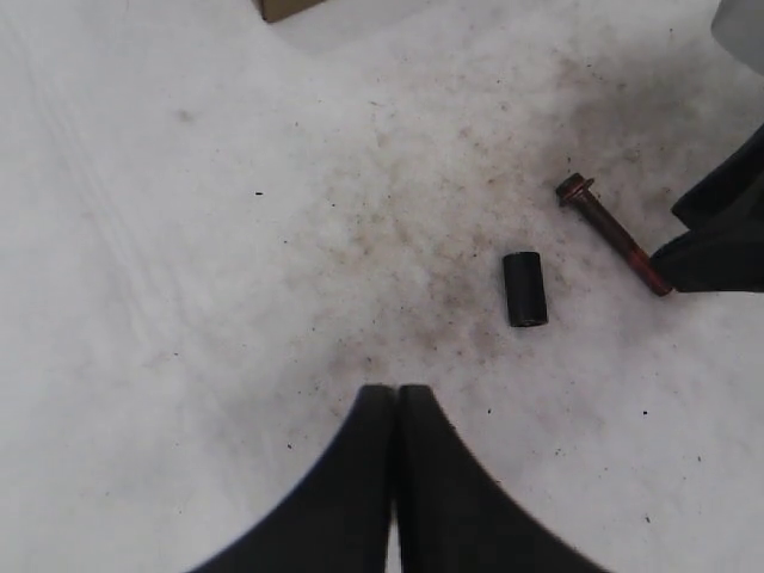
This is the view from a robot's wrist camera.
Question: Please work out how wide the sleeve is. Use metres.
Answer: 0.018 meters

Question: Longest side of the sleeve — how long (metres)?
Answer: 0.035 meters

Question: Along the viewing direction, how far away is the sleeve (metres)?
Answer: 0.276 meters

